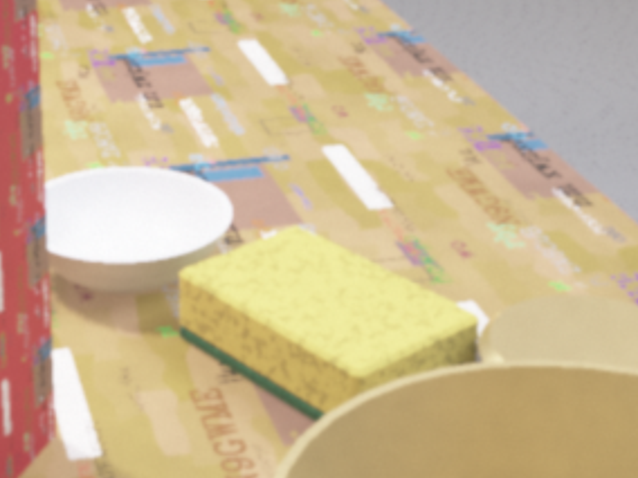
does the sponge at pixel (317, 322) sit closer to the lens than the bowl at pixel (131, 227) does Yep.
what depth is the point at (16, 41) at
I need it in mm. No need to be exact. 499mm.
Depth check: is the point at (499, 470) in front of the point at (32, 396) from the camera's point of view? Yep.
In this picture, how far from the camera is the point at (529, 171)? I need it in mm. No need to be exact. 829mm.
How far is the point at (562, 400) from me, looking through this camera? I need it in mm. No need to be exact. 471mm.
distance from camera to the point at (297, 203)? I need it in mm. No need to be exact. 784mm.
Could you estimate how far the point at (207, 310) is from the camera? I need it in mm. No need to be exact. 635mm.
